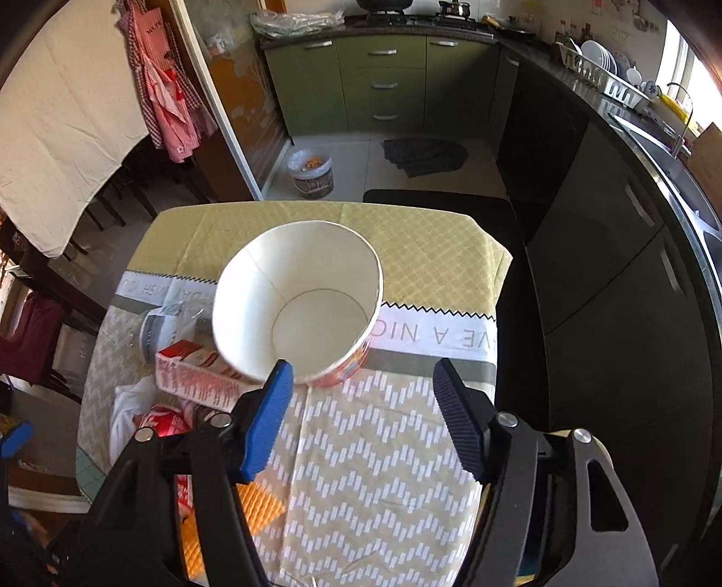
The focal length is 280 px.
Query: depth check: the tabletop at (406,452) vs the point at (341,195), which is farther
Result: That would be the point at (341,195).
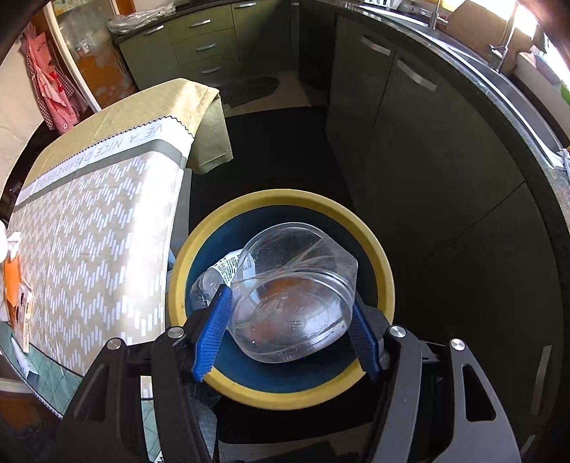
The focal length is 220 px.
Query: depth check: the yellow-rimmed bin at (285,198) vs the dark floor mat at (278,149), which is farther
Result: That would be the dark floor mat.
